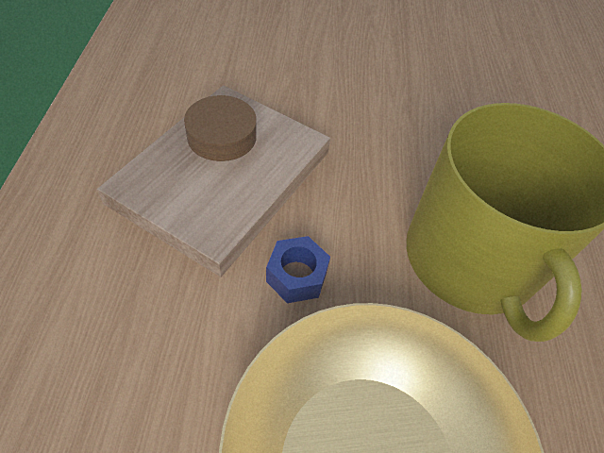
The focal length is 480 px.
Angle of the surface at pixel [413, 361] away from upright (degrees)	44°
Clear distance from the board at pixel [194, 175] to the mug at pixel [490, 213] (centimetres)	7.6cm
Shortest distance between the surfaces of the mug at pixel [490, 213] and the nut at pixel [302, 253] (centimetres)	5.2cm
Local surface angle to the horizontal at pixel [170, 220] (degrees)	0°
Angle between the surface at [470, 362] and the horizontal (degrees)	68°
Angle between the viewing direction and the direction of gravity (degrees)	36°
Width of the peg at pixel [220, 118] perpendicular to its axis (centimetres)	4.6cm
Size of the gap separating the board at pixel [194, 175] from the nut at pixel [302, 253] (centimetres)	1.8cm
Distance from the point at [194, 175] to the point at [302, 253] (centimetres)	8.6cm
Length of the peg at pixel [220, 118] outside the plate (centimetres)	1.5cm
